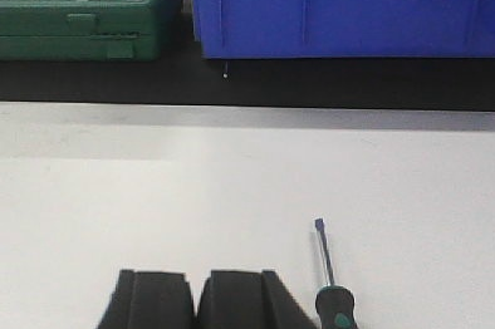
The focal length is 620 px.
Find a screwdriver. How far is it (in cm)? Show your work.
Pixel: (333, 300)
Opposite edges: (316, 311), (353, 299)
Span in pixels = √((353 − 316)² + (311 − 299)²) = 39 px
True span ≈ 2.6 cm
Distance from the camera = focal length × true span ÷ span in pixels = 620 × 2.6 ÷ 39 = 41.3 cm
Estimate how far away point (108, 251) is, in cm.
49.0
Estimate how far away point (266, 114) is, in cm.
72.0
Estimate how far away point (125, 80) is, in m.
0.786
